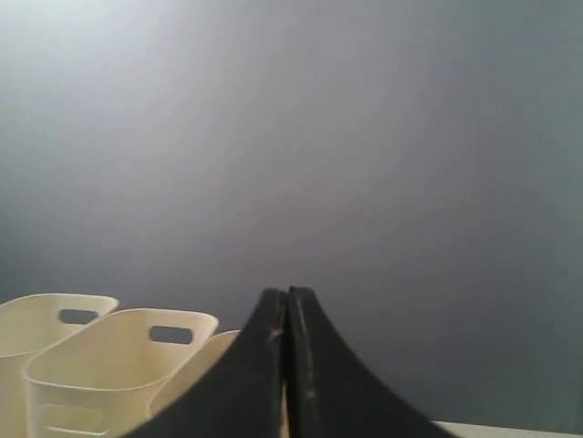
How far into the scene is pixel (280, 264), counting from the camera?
961mm
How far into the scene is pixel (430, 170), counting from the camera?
876mm
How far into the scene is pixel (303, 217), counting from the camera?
936mm
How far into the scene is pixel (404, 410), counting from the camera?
67mm
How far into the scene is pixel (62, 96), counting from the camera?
1012mm
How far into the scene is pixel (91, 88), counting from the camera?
997mm
